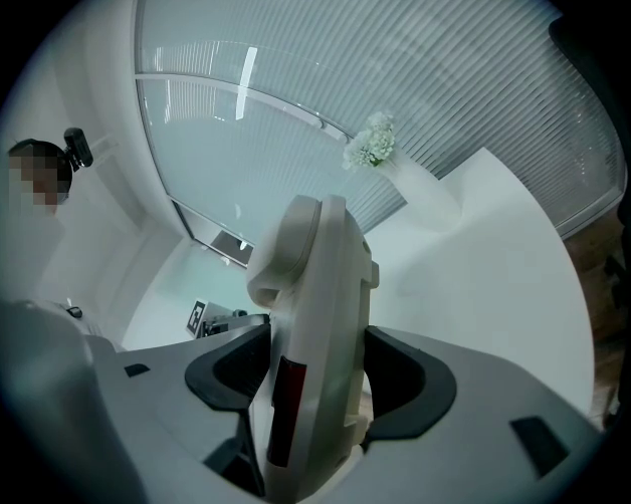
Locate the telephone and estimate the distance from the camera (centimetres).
(x=318, y=325), 7.4 centimetres
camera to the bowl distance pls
I can't answer that: there isn't a bowl in the photo.
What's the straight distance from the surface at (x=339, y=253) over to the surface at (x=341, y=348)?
Best guess: 5.4 centimetres.
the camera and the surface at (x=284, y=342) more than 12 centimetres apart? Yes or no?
no
